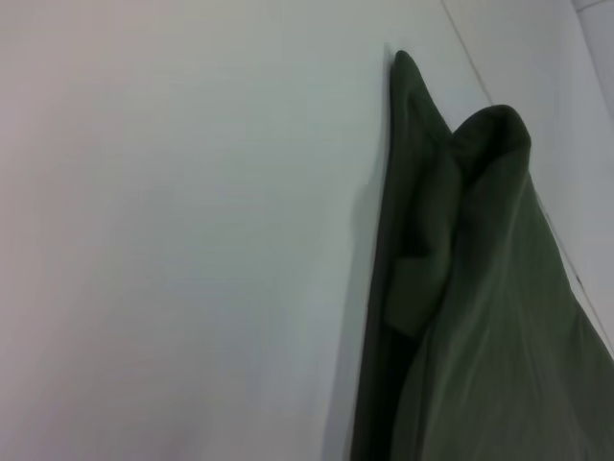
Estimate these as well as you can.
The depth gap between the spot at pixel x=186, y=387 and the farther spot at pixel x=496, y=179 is 0.122m.
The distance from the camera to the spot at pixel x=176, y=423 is 0.145m.
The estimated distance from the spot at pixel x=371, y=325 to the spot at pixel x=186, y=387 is 0.101m.
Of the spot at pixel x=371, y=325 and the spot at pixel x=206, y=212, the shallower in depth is the spot at pixel x=206, y=212.
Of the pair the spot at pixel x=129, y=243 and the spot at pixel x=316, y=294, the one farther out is the spot at pixel x=316, y=294.
